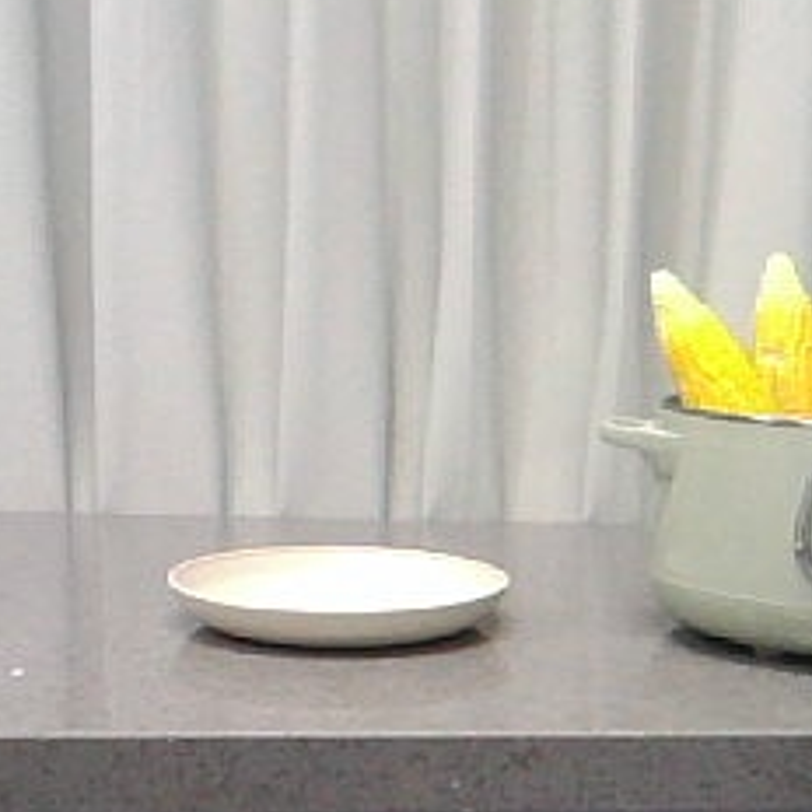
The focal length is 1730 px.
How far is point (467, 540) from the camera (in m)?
1.330
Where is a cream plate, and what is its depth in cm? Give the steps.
Location: (330, 614)
Edges: (176, 596), (498, 596)
Size in the image = 498 - 176 = 322 px
Actual size ≈ 17.7 cm
Distance = focal length × actual size / size in the image = 1730 × 17.7 / 322 = 95.1 cm
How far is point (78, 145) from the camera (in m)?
1.342
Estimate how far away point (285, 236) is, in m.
1.366
